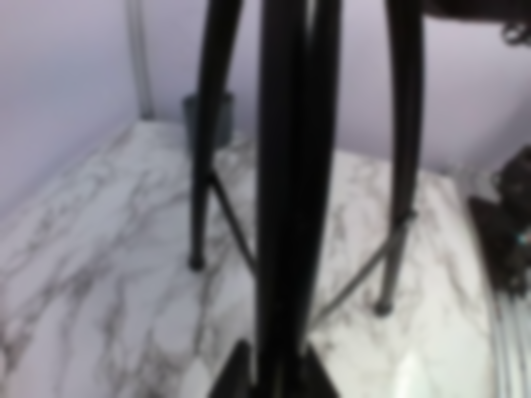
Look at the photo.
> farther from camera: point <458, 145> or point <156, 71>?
Point <156, 71>
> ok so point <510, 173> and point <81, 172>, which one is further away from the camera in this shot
Point <81, 172>
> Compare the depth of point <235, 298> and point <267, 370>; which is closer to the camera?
Point <267, 370>
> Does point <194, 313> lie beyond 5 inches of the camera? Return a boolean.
True
